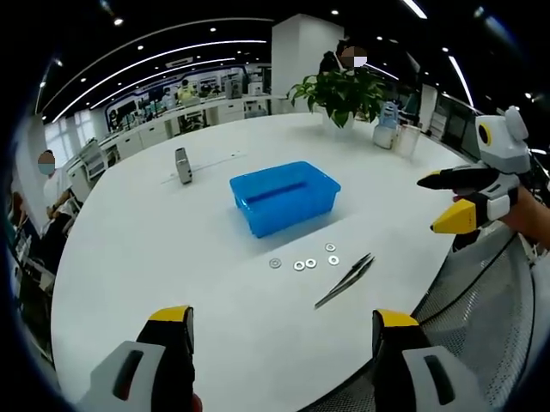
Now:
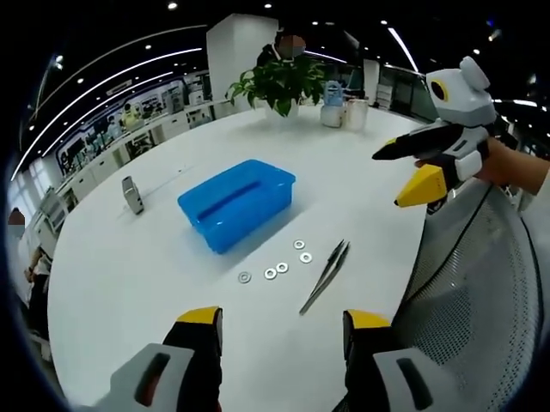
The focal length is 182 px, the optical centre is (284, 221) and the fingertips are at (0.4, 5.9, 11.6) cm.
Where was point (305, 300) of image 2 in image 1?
[322, 296]
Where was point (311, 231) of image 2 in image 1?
[344, 238]
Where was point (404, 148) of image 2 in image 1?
[445, 182]
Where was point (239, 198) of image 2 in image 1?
[286, 193]
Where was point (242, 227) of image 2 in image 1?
[284, 220]
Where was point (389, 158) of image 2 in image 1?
[431, 187]
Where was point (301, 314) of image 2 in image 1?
[316, 307]
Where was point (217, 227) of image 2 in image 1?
[262, 214]
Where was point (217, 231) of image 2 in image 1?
[261, 217]
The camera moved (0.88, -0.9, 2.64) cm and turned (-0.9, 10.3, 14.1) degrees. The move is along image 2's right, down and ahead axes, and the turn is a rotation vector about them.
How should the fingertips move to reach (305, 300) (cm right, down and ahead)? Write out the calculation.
In image 1: (322, 296)
Lens distortion: small
Without the rotation = (322, 296) rotated by (0.9, -10.3, -14.1) degrees = (305, 283)
Shift in y = 283 − 300 = -17 px
Pixels from centre = 283 − 221 = 62 px
Depth = (focal length × move down − pixels from centre × move ahead) / shift = (182 × (-0.9) − 62 × 2.64) / (-17) = (-163.8 − 163.68) / (-17) = -327.48 / (-17) = 19.3 cm
Right of the camera ≈ 2.3 cm
Down from the camera ≈ 9.1 cm
From the fingertips = (right, down, depth) − fingertips = (2.3, 9.1, 19.3) − (0.4, 5.9, 11.6) = (1.9, 3.2, 7.7) cm
Is that point where the fingertips would close? no
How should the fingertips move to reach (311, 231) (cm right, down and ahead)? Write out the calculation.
In image 1: (344, 238)
Lens distortion: small
Without the rotation = (344, 238) rotated by (0.9, -10.3, -14.1) degrees = (312, 224)
Shift in y = 224 − 231 = -7 px, too small to triangulate
Estimated depth ≈ 26.9 cm
Right of the camera = (x − centre x) × depth / focal length = (311 − 284) × 26.9 / 182 = 4.0 cm
Down from the camera = (y − centre y) × depth / focal length = (231 − 221) × 26.9 / 182 = 1.5 cm
From the fingertips = (right, down, depth) − fingertips = (4.0, 1.5, 26.9) − (0.4, 5.9, 11.6) = (3.6, -4.4, 15.3) cm
Is that point where the fingertips would close? no
